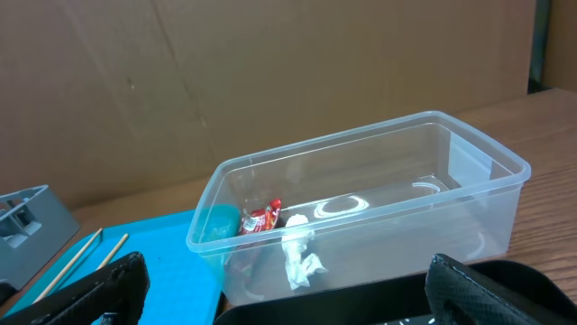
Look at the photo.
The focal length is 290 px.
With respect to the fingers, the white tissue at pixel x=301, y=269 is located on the right.
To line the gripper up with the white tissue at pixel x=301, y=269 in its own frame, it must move 14.6 centimeters down.
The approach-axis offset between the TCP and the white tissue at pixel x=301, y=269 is 14.7 centimeters.
